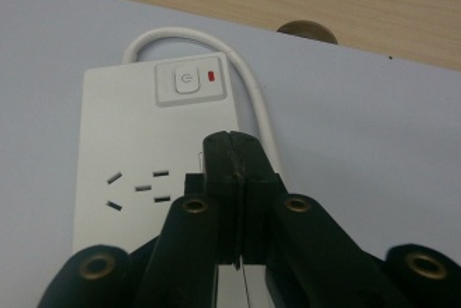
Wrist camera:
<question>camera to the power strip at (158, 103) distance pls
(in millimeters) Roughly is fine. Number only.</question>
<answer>166</answer>
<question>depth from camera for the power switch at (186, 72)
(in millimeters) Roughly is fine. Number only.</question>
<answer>171</answer>
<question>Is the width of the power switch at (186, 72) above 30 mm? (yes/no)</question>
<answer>No</answer>
